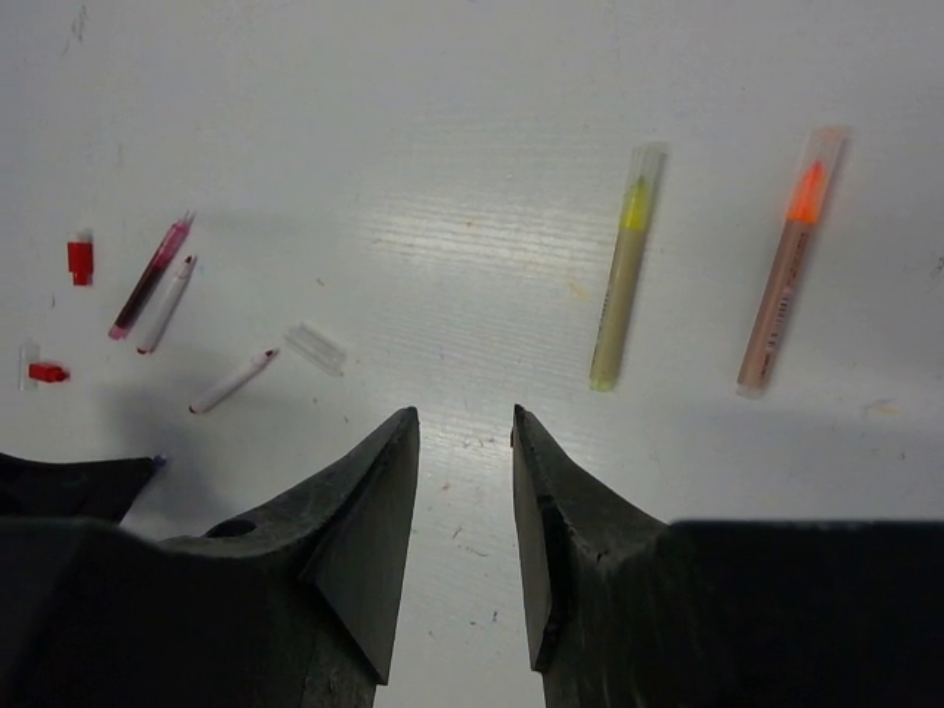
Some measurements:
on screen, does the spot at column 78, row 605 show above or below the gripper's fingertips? below
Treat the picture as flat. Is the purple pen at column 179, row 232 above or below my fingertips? above
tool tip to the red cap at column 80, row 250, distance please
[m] around 0.433 m
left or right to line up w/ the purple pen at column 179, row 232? left
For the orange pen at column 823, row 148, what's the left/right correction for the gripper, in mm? right by 152 mm
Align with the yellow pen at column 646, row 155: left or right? right
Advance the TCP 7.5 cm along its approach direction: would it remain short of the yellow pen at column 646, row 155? yes
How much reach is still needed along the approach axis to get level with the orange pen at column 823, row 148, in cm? around 14.7 cm
